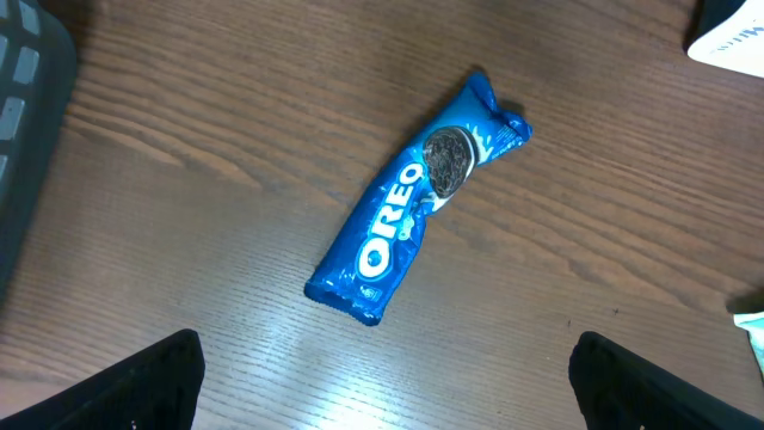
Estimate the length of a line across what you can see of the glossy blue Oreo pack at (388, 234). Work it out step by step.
Actual span ≈ 18.6 cm
Edge pixels: (330, 306), (496, 104)
Apparent span = √((496 − 330)² + (306 − 104)²) = 261 px
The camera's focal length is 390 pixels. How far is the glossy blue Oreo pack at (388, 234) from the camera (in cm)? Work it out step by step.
Distance = focal length × actual span / apparent span = 390 × 18.6 / 261 = 27.8 cm
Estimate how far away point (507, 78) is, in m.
0.29
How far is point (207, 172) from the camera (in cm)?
29.1
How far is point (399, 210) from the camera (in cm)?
26.7
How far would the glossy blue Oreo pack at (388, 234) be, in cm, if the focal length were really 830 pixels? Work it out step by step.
Distance = focal length × actual span / apparent span = 830 × 18.6 / 261 = 59.1 cm
